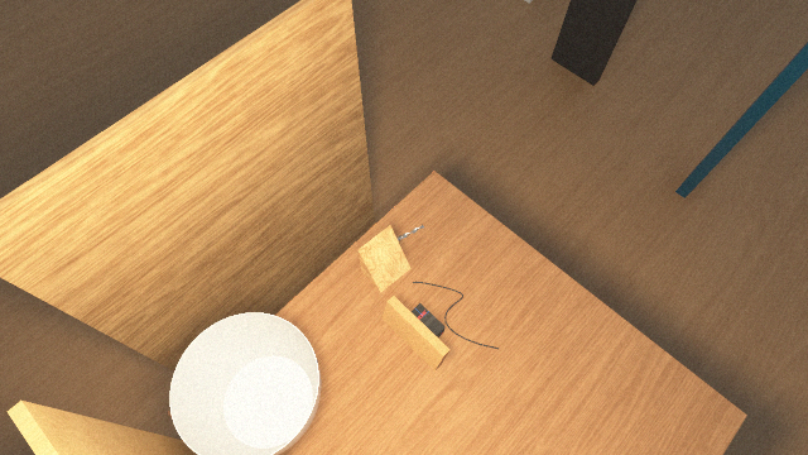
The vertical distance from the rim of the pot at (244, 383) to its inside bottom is 17.1cm.
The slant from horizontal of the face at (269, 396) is 0 degrees.
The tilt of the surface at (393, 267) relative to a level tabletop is 60 degrees.
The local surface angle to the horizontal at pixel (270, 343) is 73 degrees.
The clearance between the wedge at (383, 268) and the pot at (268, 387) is 20.3cm.
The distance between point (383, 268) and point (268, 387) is 33.0cm.
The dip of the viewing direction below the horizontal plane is 63 degrees.
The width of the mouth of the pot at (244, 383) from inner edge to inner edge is 24.4cm.
